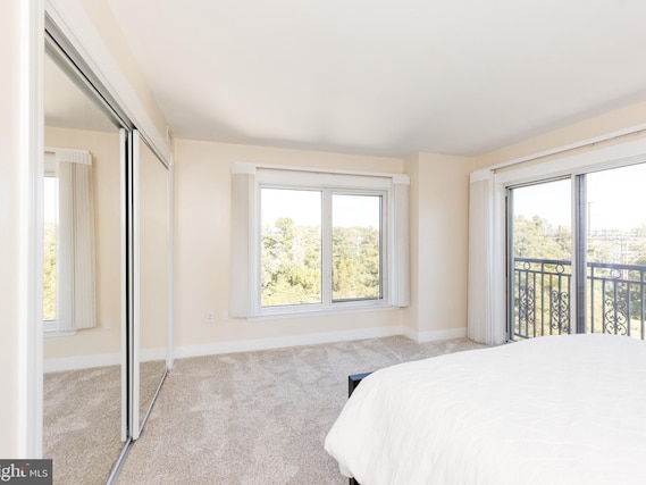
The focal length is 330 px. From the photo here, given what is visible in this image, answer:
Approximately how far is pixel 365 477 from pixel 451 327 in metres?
3.31

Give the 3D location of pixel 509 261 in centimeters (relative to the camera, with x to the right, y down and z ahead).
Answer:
(226, 23, 393)

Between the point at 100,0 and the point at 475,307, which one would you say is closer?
the point at 100,0

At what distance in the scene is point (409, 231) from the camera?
4.27 meters

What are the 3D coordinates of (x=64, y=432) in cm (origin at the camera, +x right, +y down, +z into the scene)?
(-95, 70, 127)

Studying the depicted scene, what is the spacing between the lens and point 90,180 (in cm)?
148

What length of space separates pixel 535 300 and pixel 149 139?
4.13 m

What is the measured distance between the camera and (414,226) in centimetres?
417

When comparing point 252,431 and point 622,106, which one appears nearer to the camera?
point 252,431

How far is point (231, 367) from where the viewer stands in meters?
3.33

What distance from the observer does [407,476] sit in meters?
1.12

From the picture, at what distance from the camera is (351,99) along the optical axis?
2.59 m

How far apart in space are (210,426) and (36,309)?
1.69m

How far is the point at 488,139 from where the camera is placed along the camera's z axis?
3.51 m

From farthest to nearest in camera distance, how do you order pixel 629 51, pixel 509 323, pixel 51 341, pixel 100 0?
1. pixel 509 323
2. pixel 629 51
3. pixel 100 0
4. pixel 51 341

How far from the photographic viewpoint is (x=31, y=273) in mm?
913

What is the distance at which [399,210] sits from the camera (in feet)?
13.7

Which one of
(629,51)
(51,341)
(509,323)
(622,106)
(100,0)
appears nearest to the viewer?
(51,341)

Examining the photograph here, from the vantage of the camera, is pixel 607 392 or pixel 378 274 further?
pixel 378 274

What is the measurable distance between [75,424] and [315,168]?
3198 millimetres

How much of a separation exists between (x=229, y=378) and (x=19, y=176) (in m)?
2.58

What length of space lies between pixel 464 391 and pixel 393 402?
28 centimetres

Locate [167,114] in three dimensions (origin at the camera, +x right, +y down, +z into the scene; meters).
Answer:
(-1.33, -1.11, 2.94)
